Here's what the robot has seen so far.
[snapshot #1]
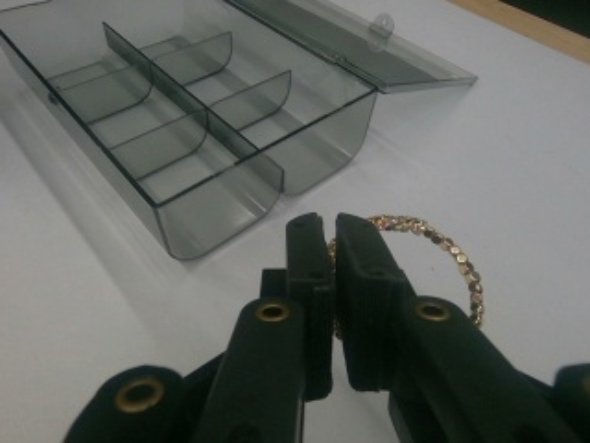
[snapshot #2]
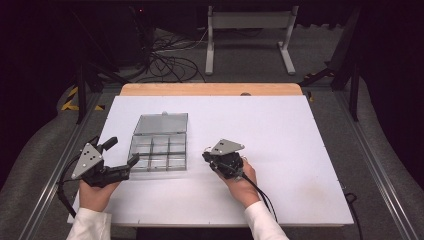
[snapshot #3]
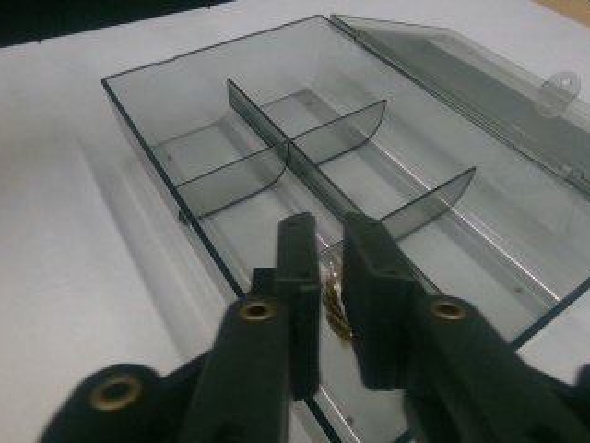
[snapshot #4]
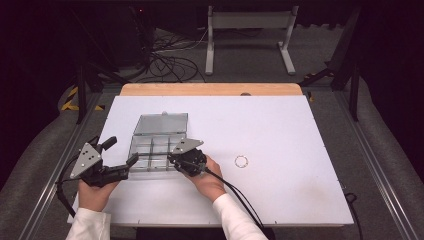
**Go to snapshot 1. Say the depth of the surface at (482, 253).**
Approximately 19.5 centimeters.

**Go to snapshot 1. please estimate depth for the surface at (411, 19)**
Somewhere near 35.8 centimeters.

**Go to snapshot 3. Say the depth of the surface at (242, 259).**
Looks like 17.4 centimeters.

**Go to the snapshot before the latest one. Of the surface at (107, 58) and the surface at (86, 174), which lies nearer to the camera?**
Looks like the surface at (86, 174).

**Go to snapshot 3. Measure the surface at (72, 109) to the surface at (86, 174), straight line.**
About 6.0 centimeters apart.

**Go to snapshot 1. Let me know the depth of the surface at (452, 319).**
The camera is 6.5 centimeters from the surface at (452, 319).

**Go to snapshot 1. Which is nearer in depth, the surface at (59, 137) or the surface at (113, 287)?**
It looks like the surface at (113, 287) is nearer.

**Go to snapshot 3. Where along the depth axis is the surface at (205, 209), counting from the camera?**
Somewhere near 18.1 centimeters.

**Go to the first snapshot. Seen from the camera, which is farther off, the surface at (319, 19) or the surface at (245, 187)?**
Farther: the surface at (319, 19)

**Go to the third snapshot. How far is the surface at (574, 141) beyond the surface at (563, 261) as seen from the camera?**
About 6.8 centimeters further away.

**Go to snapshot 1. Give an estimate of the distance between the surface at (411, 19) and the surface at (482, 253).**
I get 25.5 centimeters.

